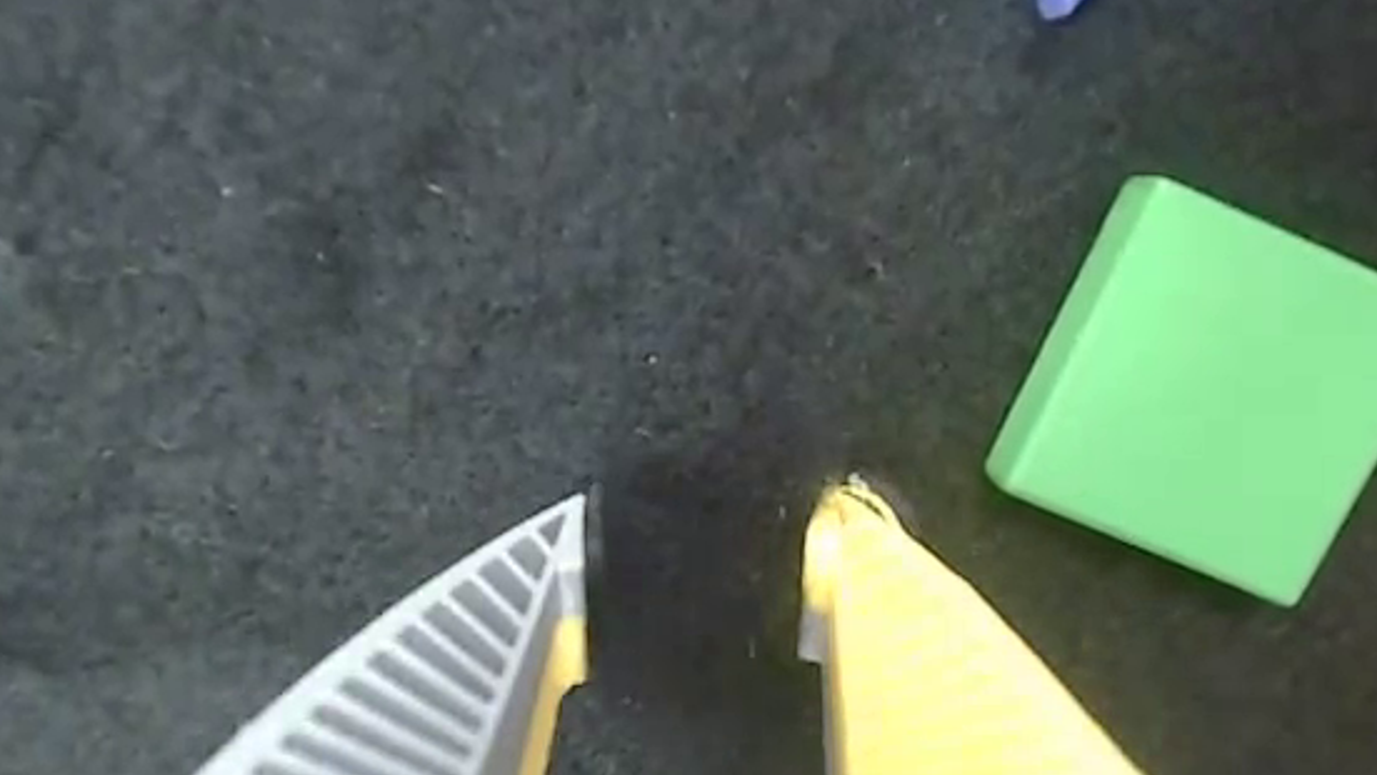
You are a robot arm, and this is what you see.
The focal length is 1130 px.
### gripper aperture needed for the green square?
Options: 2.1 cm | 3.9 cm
3.9 cm

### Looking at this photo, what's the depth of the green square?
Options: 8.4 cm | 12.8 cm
12.8 cm

